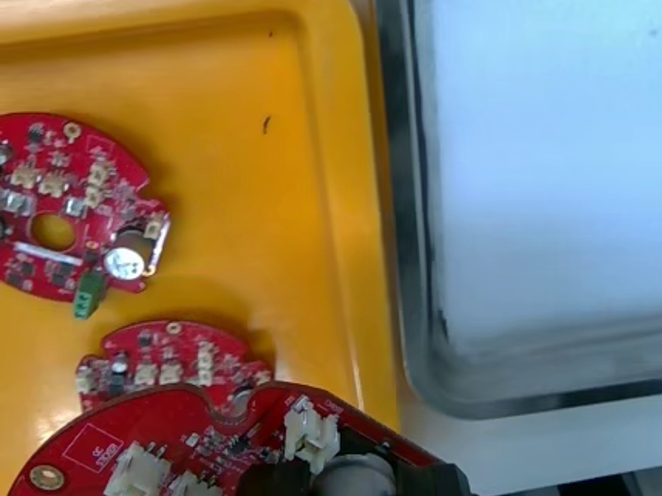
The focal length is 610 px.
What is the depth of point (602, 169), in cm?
28.0
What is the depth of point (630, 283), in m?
0.302
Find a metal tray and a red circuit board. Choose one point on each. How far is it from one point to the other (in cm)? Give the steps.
Metal tray: at (642, 354), depth ≈ 30.2 cm
Red circuit board: at (220, 363), depth ≈ 28.1 cm
Difference in the image plane ≈ 20.6 cm
Depth difference = 30.2 - 28.1 = 2.1 cm
Total distance = √(difference in the image plane² + depth difference²) = √(20.6² + 2.1²) = 20.7 cm
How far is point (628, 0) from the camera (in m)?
0.255
